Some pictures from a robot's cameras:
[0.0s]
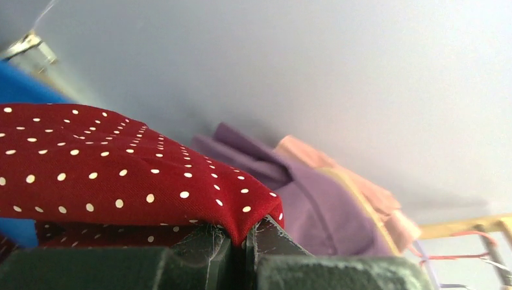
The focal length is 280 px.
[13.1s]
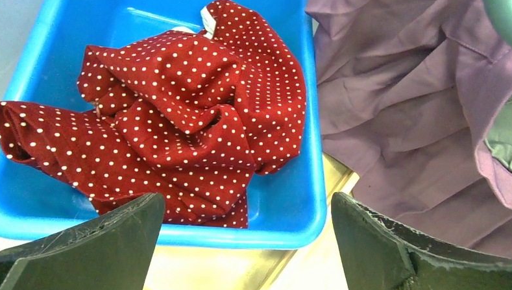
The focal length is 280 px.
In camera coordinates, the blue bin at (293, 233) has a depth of 0.276 m.
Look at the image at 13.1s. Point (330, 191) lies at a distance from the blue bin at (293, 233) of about 0.182 m.
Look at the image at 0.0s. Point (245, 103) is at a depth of 0.478 m.
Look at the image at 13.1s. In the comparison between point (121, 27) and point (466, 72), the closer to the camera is point (466, 72).
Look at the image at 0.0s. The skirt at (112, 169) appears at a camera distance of 0.109 m.
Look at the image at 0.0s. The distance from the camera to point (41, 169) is 0.108 m.
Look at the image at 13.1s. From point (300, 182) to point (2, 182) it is 0.273 m.
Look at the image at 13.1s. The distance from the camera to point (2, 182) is 0.222 m.
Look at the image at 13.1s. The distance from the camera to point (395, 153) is 0.414 m.
